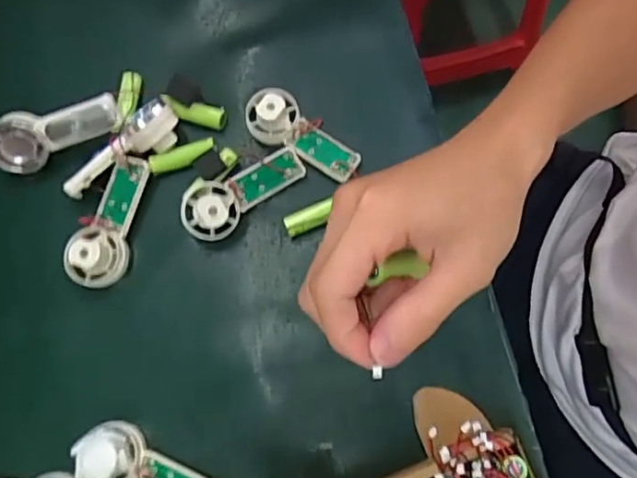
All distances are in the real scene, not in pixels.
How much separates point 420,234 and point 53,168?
0.31 m

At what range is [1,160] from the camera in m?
0.45

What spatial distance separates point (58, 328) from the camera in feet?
1.46

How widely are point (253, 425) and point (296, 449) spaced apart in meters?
0.04

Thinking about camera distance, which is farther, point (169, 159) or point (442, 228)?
point (169, 159)

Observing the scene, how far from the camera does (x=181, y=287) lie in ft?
1.48

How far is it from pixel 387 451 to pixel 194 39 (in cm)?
35.4

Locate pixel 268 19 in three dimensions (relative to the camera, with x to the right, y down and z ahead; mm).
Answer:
(-39, -176, 478)

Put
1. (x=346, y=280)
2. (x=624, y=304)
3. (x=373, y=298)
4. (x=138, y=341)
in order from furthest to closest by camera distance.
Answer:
(x=138, y=341), (x=624, y=304), (x=373, y=298), (x=346, y=280)

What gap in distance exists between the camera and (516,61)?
111.3 centimetres

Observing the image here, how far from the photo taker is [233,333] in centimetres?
44.7

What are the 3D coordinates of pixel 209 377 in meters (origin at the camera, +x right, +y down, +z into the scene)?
(-0.076, 0.099, 0.442)

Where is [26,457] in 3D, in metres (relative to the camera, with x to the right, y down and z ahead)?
(-0.189, 0.142, 0.418)

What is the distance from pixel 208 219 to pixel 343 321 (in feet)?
0.62

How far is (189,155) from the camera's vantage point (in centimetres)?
45.0

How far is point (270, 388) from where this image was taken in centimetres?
43.8

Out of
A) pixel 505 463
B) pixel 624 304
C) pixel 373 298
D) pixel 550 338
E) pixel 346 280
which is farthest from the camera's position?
pixel 550 338

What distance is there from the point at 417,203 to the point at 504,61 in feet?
3.20

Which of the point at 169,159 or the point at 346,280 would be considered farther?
the point at 169,159

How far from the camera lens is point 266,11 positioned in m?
0.48

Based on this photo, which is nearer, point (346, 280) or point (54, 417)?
point (346, 280)

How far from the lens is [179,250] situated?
0.45 meters

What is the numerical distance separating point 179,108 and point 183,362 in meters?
0.19
